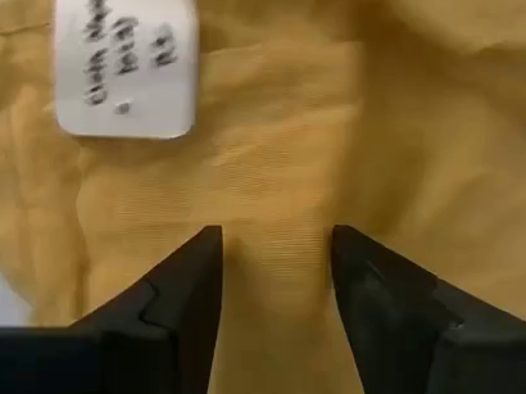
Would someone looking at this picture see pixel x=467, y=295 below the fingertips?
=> yes
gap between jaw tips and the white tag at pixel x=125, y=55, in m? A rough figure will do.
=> 0.07
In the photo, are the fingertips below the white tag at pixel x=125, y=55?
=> yes
